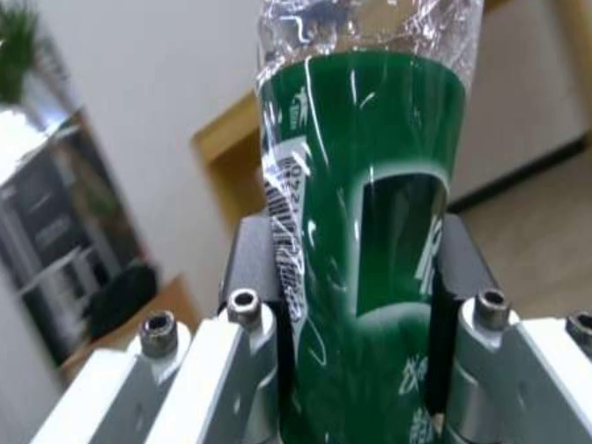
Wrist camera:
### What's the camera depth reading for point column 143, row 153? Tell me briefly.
Point column 143, row 153 sits 2.36 m from the camera.

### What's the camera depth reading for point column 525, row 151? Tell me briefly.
Point column 525, row 151 sits 1.79 m from the camera.

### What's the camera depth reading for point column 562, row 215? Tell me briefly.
Point column 562, row 215 sits 1.37 m from the camera.

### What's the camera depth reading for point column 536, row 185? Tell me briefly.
Point column 536, row 185 sits 1.63 m from the camera.

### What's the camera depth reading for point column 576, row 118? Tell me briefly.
Point column 576, row 118 sits 1.69 m from the camera.

